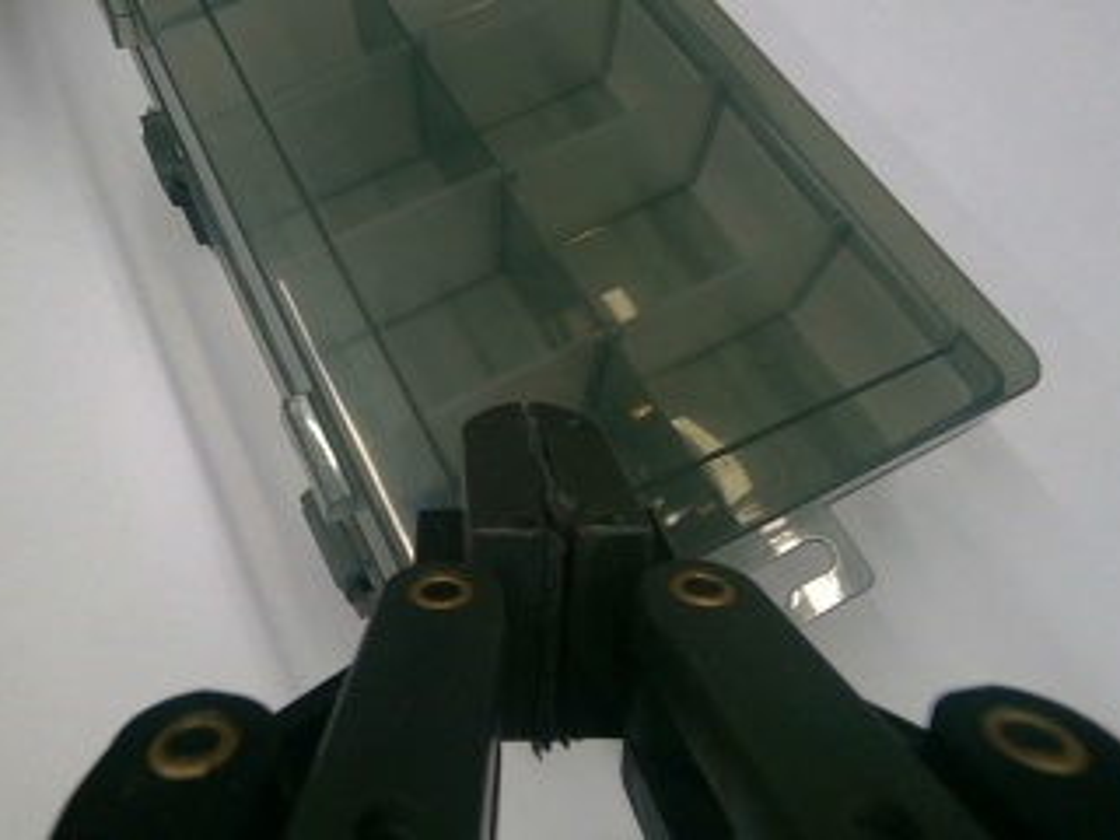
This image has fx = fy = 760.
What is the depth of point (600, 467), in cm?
9.1
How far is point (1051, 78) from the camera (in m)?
0.233
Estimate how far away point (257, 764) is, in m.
0.055
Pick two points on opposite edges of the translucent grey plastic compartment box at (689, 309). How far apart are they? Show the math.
True span ≈ 15.6 cm
Opposite edges: (246, 309), (992, 309)
Span in the image = 992 - 246 = 746 px
